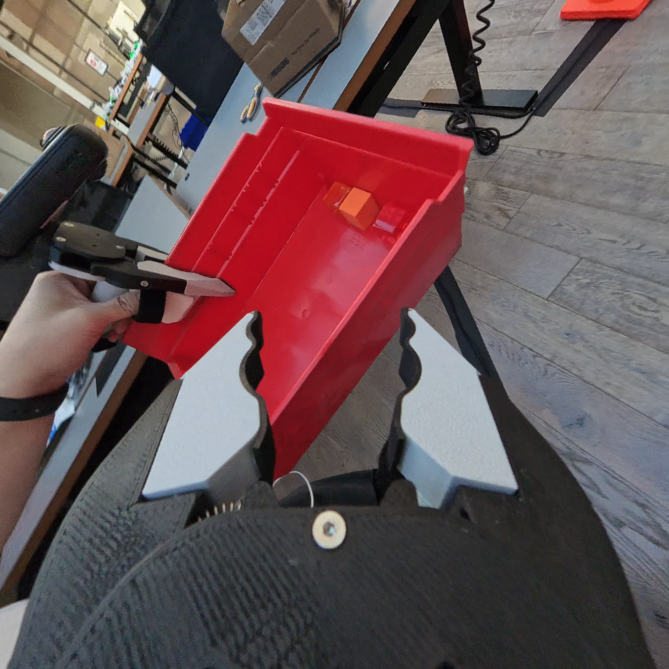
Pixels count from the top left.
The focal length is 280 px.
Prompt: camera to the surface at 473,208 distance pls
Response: about 1.179 m

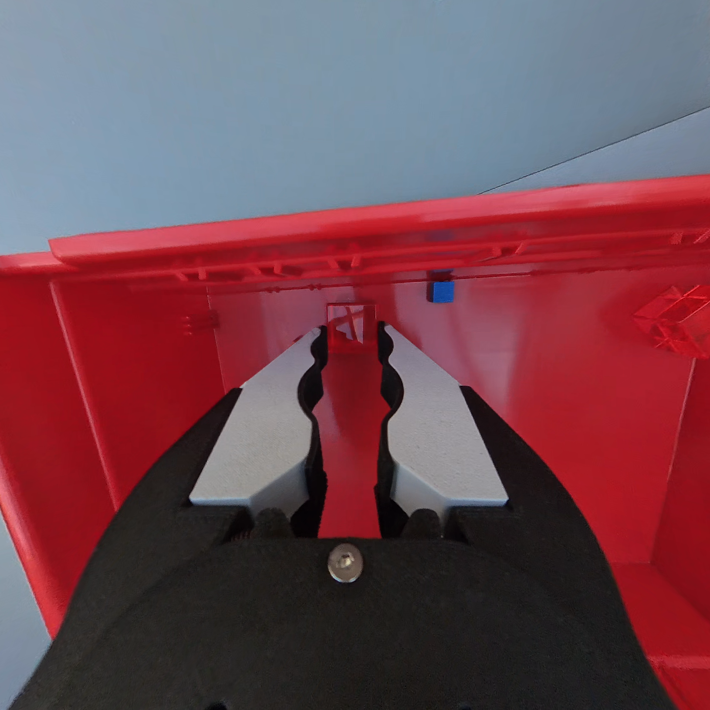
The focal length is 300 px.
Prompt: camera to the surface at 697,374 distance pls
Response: about 0.159 m

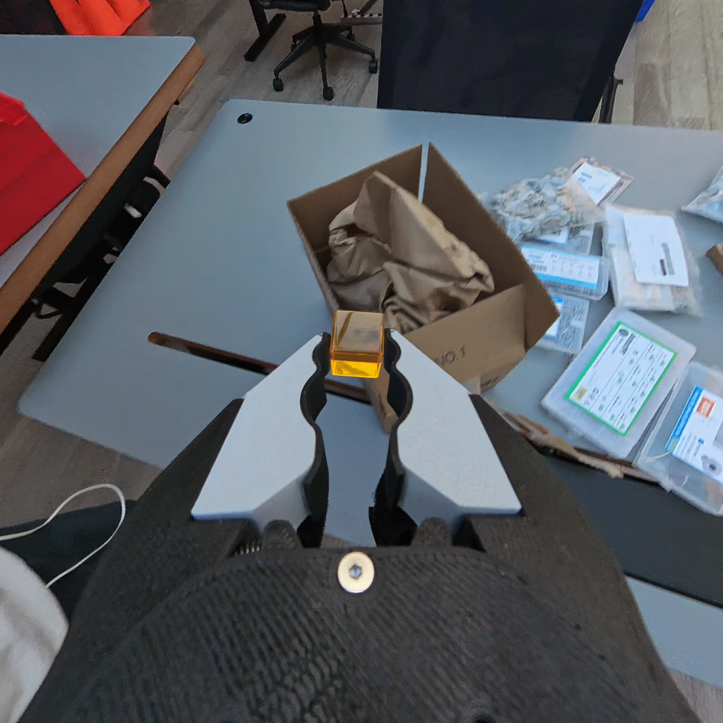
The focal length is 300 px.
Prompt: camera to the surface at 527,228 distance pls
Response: about 0.427 m

